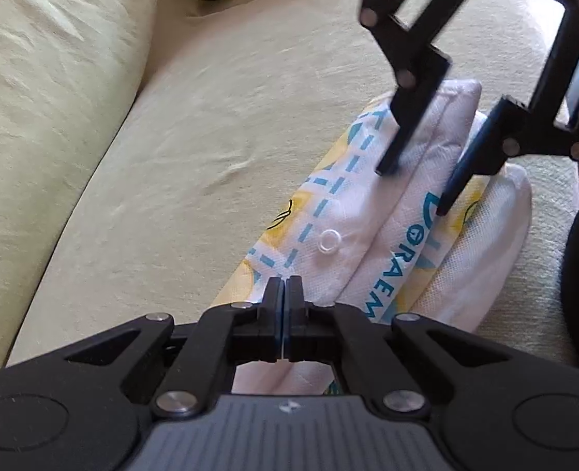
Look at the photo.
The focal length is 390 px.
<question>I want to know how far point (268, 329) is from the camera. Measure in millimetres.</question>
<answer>About 101 mm.</answer>
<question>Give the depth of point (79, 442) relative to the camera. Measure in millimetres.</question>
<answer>About 48 mm.</answer>
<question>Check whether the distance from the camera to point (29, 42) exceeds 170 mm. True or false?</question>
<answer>True.</answer>
